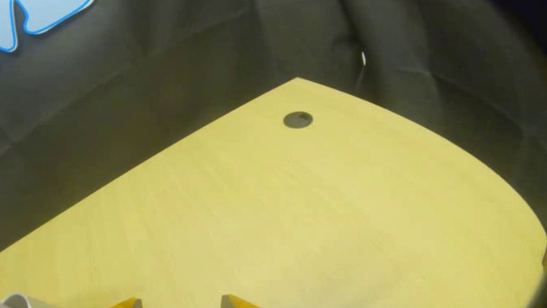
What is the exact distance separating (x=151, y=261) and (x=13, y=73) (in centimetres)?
49.6

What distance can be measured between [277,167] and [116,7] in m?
0.461

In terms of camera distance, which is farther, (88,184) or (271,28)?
(271,28)

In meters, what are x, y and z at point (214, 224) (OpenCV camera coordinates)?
(-0.077, 0.107, 0.333)

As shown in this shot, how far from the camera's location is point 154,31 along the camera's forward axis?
445mm

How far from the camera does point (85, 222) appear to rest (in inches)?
14.55

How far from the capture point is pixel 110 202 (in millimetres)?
405

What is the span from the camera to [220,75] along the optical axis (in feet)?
1.883

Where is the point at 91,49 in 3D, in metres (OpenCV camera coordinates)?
(-0.325, -0.252, 0.384)

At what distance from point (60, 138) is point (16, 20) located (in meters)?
0.323

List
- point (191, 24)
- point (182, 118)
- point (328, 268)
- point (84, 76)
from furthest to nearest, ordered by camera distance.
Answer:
1. point (182, 118)
2. point (191, 24)
3. point (84, 76)
4. point (328, 268)

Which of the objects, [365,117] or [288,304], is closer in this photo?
[288,304]

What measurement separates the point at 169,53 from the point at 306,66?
36.7 centimetres

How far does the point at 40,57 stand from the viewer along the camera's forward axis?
32.5cm

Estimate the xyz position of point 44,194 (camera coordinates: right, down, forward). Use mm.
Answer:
(-519, 93, 425)

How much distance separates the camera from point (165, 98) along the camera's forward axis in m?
0.520

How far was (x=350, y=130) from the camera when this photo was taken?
44.6cm

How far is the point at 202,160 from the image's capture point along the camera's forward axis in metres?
0.453

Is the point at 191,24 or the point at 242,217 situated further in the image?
the point at 191,24

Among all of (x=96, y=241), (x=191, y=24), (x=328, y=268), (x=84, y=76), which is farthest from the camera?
(x=191, y=24)

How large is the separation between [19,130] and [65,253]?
0.320 metres

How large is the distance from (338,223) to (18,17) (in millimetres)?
680

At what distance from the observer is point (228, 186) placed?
387 millimetres
